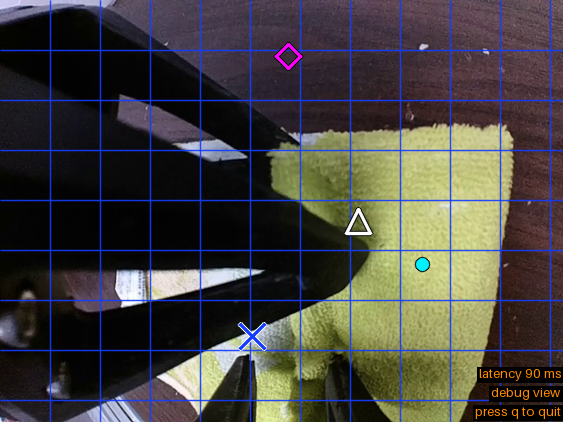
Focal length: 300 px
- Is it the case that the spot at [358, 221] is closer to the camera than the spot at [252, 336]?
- Yes.
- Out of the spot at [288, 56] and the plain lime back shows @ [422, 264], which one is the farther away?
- The spot at [288, 56].
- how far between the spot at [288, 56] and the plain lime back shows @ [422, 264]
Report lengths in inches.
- Approx. 3.8 inches.
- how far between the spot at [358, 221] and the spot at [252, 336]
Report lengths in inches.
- Approx. 2.2 inches.
